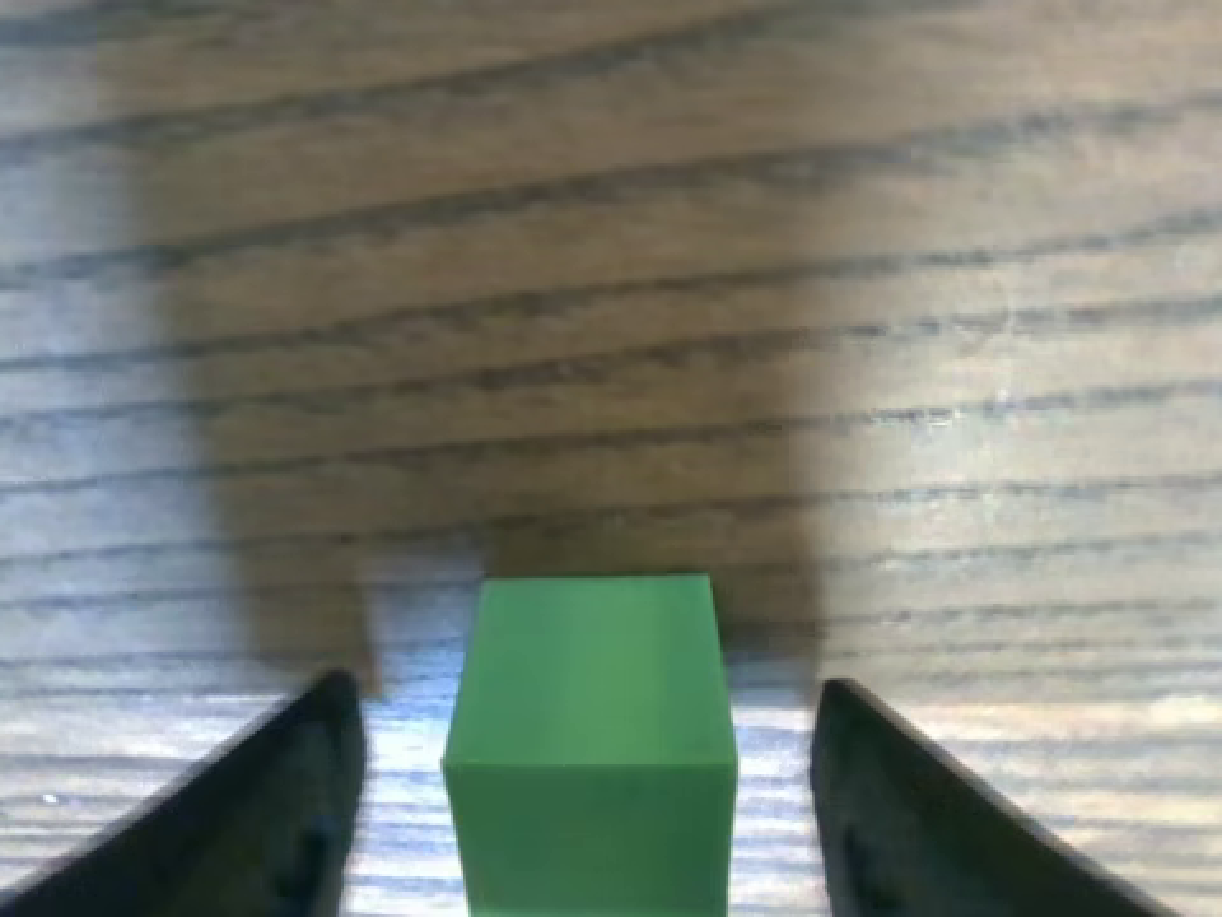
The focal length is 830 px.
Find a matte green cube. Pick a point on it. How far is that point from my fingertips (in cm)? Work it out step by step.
Where the fingertips would meet: at (590, 714), depth ≈ 9.8 cm
Matte green cube: at (594, 752), depth ≈ 7.3 cm
Ahead = object depth - fingertip depth = 7.3 - 9.8 = -2.5 cm
Right of the fingertips ≈ 0.0 cm
Down from the fingertips ≈ -0.4 cm
Total distance = √(ahead² + right² + down²) = √((-2.5)² + 0.0² + (-0.4)²) = 2.5 cm
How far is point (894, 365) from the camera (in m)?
0.09
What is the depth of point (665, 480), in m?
0.10
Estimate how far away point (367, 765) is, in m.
0.12
